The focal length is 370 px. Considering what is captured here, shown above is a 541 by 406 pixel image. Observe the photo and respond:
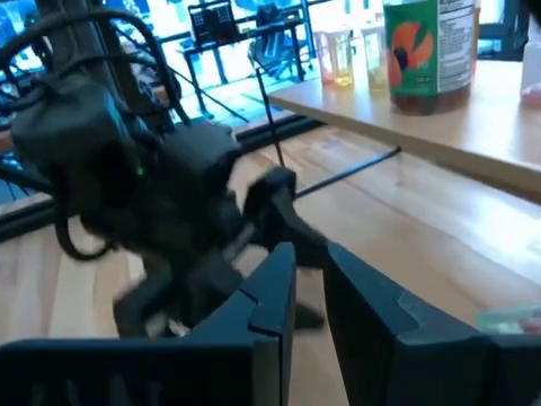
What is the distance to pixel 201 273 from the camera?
0.208 m

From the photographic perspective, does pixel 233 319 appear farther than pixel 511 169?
No

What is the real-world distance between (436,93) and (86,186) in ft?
0.836

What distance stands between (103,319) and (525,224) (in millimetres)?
442

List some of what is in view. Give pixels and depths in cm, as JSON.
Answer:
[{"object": "big green-labelled jar", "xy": [429, 56], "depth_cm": 25.6}]

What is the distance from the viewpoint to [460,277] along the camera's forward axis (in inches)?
12.67

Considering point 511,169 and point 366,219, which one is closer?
point 511,169

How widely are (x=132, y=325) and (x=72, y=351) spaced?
0.518ft

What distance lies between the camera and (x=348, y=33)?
374 millimetres

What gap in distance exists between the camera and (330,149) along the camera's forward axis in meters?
0.634

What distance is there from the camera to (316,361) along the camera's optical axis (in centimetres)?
28.2

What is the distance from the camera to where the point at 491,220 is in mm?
379

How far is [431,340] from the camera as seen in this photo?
56mm

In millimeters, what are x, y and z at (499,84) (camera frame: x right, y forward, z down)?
(200, 309, -104)

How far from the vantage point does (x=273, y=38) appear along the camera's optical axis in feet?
14.799

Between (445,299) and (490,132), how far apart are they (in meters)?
0.147

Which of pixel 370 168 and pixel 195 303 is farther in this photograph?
pixel 370 168

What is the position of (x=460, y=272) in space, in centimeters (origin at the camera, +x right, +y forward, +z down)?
(17.3, 32.7, 6.3)
